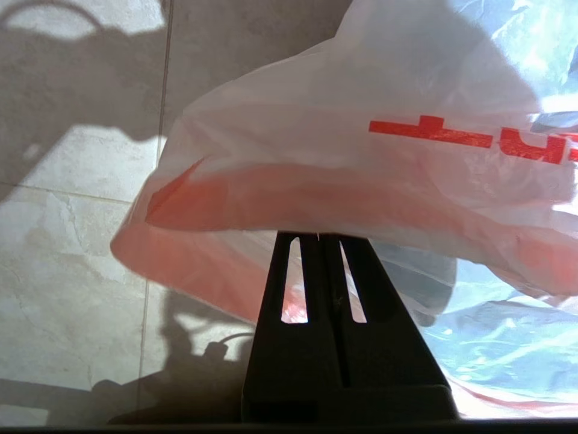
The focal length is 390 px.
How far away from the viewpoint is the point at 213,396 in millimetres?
552

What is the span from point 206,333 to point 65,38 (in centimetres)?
35.4

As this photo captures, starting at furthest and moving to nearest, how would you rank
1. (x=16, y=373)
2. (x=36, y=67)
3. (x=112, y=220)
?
(x=16, y=373) → (x=112, y=220) → (x=36, y=67)

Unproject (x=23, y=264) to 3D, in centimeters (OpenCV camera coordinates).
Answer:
(-29.8, 5.4, 42.9)

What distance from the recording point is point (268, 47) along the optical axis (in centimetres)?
35.0

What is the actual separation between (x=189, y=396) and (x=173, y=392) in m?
0.023

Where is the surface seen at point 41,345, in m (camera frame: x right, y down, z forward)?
(-0.313, 0.162, 0.482)

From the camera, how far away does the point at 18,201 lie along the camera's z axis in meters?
0.396

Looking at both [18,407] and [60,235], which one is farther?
[18,407]

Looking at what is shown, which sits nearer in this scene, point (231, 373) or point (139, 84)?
point (139, 84)

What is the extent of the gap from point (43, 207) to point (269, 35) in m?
0.286

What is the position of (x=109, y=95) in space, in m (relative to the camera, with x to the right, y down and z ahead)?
(-0.166, -0.111, 0.357)

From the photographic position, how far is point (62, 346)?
48.6cm

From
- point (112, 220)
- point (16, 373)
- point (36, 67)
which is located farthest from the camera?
point (16, 373)

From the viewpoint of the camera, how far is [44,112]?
0.359 metres

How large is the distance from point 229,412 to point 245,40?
1.627ft

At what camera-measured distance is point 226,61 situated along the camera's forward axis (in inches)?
13.89

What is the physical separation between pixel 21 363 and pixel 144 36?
43.9 centimetres

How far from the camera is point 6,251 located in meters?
0.421

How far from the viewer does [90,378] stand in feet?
1.691

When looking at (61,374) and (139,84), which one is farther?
(61,374)

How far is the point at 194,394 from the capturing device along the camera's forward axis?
0.546m

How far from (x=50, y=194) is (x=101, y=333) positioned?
0.622 feet
